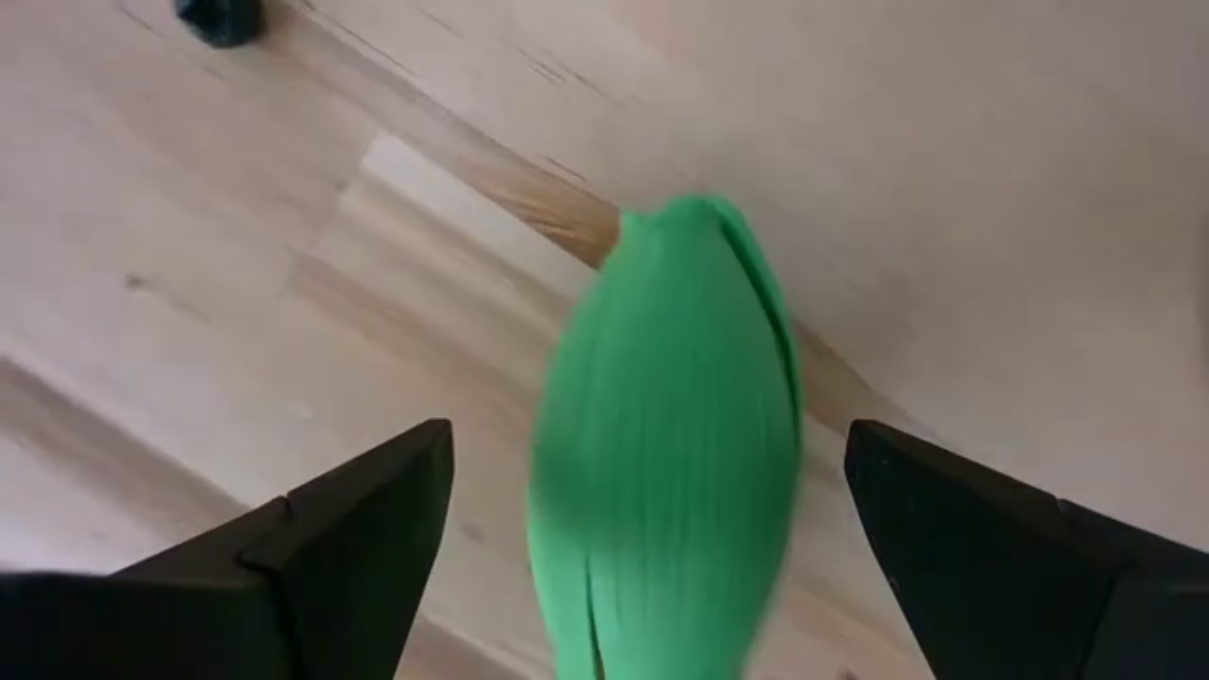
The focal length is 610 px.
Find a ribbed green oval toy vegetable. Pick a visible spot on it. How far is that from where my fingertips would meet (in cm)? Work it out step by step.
Where the fingertips would meet: at (665, 452), depth ≈ 11.0 cm
Ribbed green oval toy vegetable: at (669, 422), depth ≈ 10.3 cm
Ahead = object depth − fingertip depth = 10.3 − 11.0 = -0.7 cm
Right of the fingertips ≈ 0.0 cm
Down from the fingertips ≈ -0.6 cm
Distance = √(ahead² + right² + down²) = √((-0.7)² + 0.0² + (-0.6)²) = 0.9 cm
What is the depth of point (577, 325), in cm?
11.2
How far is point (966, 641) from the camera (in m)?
0.078
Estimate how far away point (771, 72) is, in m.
0.138
